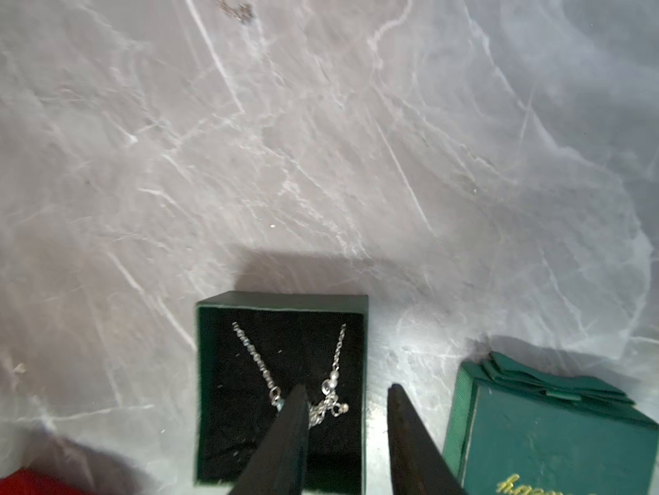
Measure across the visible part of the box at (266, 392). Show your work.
Real span ≈ 8.2 cm
Opposite edges: (198, 391), (365, 394)
Span in the image = √((365 - 198)² + (394 - 391)²) = 167 px
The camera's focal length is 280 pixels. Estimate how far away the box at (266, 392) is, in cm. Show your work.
Distance from the camera = focal length · real span / span in the image = 280 · 8.2 / 167 = 13.7 cm
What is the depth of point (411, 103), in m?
0.156
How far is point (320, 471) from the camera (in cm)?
13.4
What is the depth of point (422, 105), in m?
0.155
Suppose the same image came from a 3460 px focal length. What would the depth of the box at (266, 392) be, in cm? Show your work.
Distance from the camera = focal length · real span / span in the image = 3460 · 8.2 / 167 = 169.9 cm
